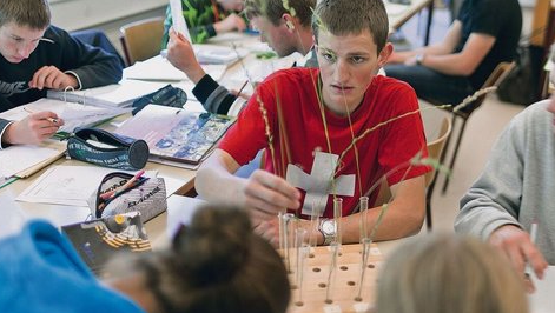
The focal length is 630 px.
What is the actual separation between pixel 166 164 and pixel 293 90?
1.53 ft

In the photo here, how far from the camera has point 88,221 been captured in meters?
1.45

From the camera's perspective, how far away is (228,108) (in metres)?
2.24

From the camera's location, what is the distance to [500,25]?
3382 millimetres

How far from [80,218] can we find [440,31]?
232 inches

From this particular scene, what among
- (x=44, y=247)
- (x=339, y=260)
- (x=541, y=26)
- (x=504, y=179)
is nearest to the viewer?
(x=44, y=247)

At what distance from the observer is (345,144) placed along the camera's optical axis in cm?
177

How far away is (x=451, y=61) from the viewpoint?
11.5ft

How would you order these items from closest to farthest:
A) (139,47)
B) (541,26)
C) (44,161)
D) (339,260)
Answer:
(339,260) < (44,161) < (139,47) < (541,26)

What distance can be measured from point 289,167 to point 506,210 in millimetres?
587

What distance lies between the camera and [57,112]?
2.30m

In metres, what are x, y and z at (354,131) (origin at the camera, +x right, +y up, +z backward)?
(0.21, 0.07, -1.75)

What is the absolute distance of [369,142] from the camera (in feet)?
5.82

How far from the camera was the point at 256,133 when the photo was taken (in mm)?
1770

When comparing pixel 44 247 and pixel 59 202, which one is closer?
pixel 44 247

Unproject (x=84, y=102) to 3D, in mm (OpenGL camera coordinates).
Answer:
(-729, 202, -2422)

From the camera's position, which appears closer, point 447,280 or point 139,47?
point 447,280

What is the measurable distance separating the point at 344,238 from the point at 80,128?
97cm

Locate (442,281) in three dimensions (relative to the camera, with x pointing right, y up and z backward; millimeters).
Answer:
(159, -121, -598)

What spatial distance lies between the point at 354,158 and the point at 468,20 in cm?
217

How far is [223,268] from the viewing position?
2.34 feet

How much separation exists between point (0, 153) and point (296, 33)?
3.53 feet

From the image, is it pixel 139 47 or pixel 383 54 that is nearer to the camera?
pixel 383 54
